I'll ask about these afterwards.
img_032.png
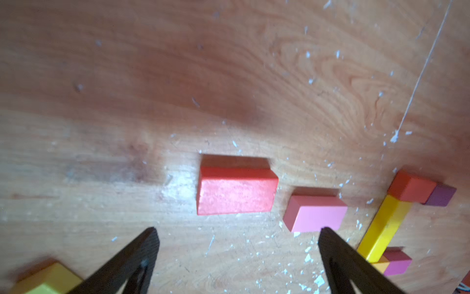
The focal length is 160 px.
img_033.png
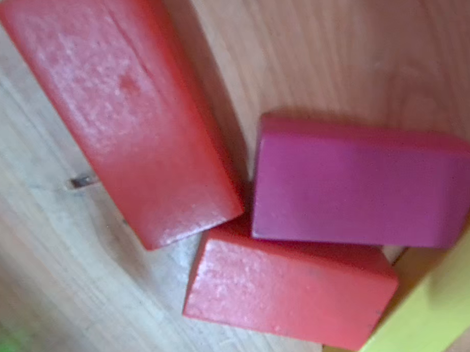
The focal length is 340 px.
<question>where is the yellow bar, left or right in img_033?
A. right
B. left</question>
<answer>A</answer>
